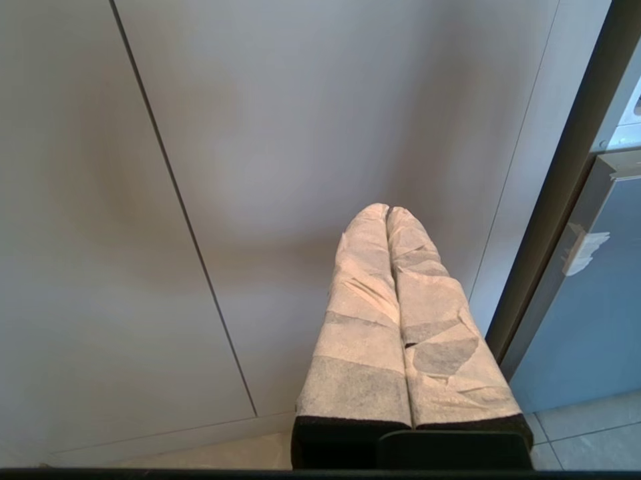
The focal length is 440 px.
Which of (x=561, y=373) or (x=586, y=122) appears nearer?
(x=586, y=122)

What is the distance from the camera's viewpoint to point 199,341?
744mm

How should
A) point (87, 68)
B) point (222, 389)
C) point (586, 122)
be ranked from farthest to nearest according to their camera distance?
1. point (222, 389)
2. point (586, 122)
3. point (87, 68)

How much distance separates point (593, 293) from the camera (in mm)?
725

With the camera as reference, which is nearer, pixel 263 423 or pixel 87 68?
pixel 87 68

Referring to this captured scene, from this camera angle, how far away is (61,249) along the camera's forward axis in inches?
21.74

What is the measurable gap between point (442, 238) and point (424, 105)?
243 mm

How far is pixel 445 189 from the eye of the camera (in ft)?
2.03

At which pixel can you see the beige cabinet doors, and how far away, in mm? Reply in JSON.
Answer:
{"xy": [294, 114], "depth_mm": 492}

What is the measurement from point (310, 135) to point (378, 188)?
0.13 meters

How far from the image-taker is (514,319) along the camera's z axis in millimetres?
864

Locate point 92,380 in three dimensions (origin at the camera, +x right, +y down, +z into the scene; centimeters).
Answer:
(-38.6, 23.9, 76.0)

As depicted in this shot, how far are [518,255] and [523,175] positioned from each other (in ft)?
0.73

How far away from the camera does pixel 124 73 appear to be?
0.43 m

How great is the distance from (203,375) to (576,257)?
2.214 ft

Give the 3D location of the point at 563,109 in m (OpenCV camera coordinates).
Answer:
(0.325, -0.175, 0.560)

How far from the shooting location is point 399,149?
1.819 ft

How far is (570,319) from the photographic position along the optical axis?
0.78 metres
